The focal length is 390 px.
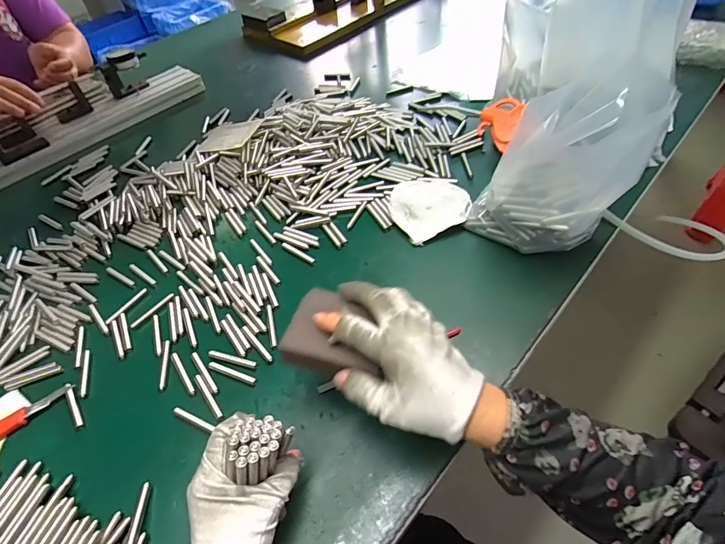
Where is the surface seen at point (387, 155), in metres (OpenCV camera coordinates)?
(0.041, -0.192, 0.651)

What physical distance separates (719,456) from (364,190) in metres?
1.066

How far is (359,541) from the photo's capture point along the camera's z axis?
0.311 meters

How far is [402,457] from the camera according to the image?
13.62 inches

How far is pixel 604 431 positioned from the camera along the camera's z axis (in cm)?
29.0

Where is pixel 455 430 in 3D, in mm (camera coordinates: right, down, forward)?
(66, 112, 281)

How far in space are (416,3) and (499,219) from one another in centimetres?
112.2

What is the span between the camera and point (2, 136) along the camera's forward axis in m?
0.731

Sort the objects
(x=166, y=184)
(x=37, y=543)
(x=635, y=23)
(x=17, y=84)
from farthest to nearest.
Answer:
(x=17, y=84) → (x=166, y=184) → (x=635, y=23) → (x=37, y=543)

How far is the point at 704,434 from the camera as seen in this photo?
95.5 cm

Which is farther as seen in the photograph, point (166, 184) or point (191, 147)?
point (191, 147)

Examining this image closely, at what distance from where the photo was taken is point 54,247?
0.578 meters

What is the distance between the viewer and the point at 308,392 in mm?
395

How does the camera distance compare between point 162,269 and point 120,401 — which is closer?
point 120,401

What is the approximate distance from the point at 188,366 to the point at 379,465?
22.8 centimetres

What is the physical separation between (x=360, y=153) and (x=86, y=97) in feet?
2.025

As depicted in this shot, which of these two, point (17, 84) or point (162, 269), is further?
point (17, 84)

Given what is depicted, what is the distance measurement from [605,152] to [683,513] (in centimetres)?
30.9

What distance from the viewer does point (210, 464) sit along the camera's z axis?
0.292m

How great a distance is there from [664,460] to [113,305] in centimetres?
57.6

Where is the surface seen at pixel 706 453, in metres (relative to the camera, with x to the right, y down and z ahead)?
(0.823, 0.435, 0.945)

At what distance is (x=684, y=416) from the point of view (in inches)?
38.40

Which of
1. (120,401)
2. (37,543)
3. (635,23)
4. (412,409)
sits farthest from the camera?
(635,23)
